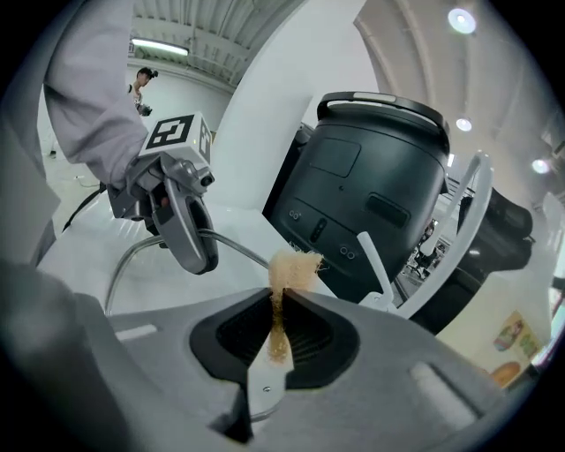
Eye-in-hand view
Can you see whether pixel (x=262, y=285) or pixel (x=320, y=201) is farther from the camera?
Pixel (x=320, y=201)
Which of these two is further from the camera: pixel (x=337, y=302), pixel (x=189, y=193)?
Pixel (x=189, y=193)
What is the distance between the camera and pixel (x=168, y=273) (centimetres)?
19.5 centimetres
